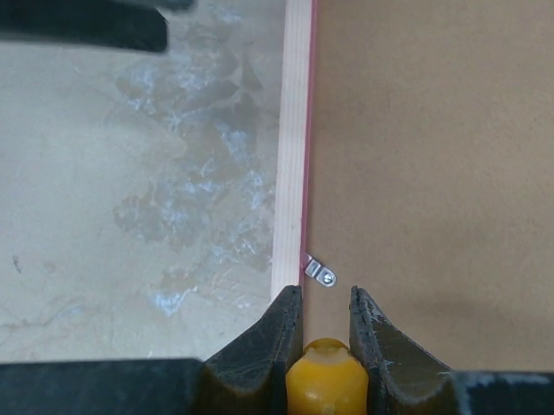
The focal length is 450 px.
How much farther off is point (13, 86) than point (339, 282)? 10.4 centimeters
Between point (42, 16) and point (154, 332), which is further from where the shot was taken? point (154, 332)
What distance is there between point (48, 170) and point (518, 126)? 27.8 centimeters
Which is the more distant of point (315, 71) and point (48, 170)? point (48, 170)
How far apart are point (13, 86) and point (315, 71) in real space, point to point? 21.3 centimeters
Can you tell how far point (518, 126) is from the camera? 19.1 centimeters
